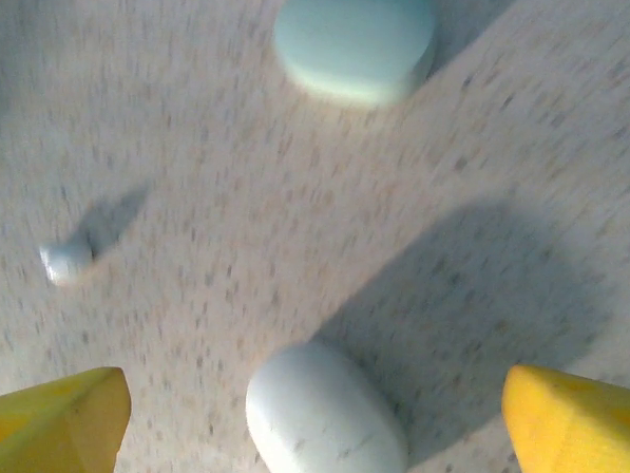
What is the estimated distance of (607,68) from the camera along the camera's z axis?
141 millimetres

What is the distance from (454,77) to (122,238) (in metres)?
0.159

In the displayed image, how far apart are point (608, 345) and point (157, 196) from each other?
0.182 meters

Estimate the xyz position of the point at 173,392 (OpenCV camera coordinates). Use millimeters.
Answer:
(-60, 66, 173)

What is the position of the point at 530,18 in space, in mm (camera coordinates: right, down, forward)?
(79, -80, 150)

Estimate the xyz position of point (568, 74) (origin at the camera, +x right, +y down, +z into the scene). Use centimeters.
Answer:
(8.8, -5.7, 14.4)

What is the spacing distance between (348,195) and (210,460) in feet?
0.391

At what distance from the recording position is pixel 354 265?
0.157 meters

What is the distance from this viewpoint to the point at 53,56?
0.221 metres

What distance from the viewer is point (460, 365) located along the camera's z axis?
0.142m

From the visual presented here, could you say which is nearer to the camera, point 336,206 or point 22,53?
point 336,206

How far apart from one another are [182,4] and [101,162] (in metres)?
0.087

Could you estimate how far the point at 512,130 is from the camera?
0.483ft

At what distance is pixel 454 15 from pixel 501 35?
0.020m

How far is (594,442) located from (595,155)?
0.349 ft

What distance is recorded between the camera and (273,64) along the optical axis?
0.589ft

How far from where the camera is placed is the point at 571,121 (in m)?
0.142

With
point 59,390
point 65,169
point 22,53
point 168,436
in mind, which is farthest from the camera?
point 22,53

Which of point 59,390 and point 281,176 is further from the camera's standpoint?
point 281,176

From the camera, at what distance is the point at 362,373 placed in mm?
143

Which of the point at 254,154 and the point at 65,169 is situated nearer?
the point at 254,154

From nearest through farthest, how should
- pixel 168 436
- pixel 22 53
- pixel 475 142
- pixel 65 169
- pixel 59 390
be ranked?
pixel 59 390 < pixel 475 142 < pixel 168 436 < pixel 65 169 < pixel 22 53

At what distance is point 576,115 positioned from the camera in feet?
0.465
